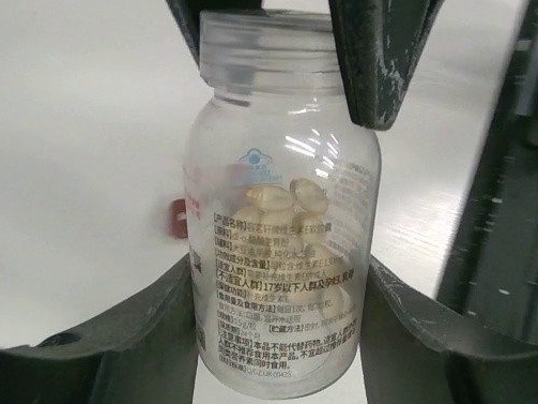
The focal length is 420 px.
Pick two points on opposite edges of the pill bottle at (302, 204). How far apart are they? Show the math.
Actual size ≈ 4.9 cm
Edge pixels: (186, 204), (374, 204)
Size in pixels = 374 − 186 = 188 px
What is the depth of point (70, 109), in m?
0.473
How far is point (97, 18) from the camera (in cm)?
49.7
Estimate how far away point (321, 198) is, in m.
0.095
